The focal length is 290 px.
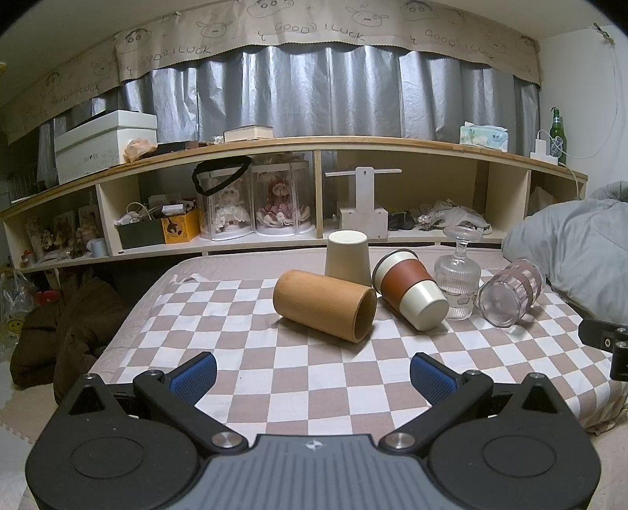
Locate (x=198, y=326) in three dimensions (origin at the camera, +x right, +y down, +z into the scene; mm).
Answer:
(-170, 59, 407)

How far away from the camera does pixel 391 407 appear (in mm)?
273

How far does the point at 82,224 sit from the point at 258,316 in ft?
3.387

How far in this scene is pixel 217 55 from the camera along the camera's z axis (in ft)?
2.673

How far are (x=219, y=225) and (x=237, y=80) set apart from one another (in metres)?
0.574

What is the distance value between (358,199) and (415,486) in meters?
0.782

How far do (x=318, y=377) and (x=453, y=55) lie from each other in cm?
125.7

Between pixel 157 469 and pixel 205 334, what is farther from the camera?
pixel 205 334

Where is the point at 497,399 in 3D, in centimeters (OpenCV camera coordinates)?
(6.0, 3.7, 7.7)

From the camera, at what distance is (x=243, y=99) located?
0.887 meters

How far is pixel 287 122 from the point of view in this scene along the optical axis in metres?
0.953

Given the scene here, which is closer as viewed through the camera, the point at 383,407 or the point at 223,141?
the point at 383,407

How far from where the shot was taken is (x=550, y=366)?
283 mm

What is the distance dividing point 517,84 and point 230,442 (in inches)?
60.51

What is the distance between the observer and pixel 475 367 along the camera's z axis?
0.309 m

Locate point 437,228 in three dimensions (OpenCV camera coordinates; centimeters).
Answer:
(40.8, -19.1, 89.0)

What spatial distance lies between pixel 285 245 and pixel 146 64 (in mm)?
971

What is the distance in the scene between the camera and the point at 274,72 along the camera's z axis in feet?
2.777

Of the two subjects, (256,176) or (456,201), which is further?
(456,201)

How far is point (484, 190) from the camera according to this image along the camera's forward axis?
100.1cm

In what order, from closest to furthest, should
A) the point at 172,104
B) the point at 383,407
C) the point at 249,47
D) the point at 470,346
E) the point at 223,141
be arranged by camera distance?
the point at 383,407, the point at 470,346, the point at 223,141, the point at 249,47, the point at 172,104

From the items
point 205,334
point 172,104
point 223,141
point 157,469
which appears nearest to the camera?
point 157,469

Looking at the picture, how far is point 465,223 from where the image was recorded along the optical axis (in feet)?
2.839
